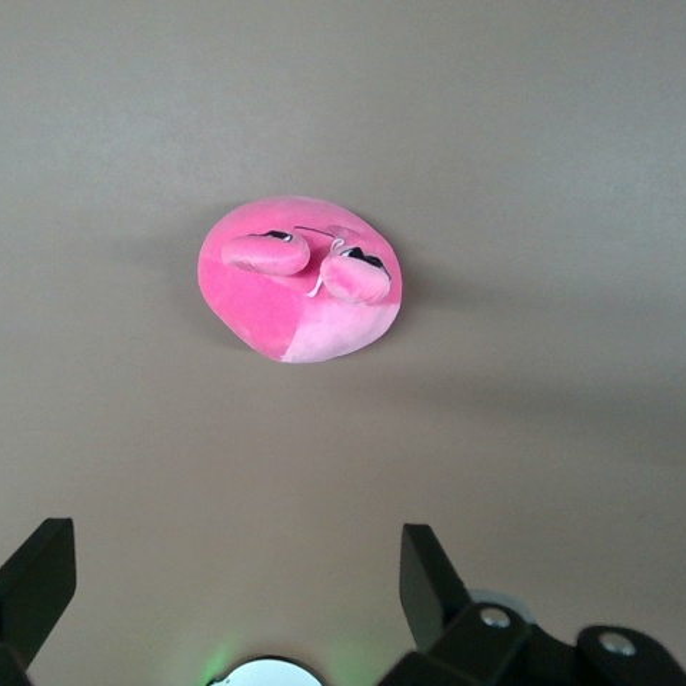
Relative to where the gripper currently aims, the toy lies 1.2 inches right and 3.8 inches up.
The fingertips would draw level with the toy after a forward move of 10.5 inches.
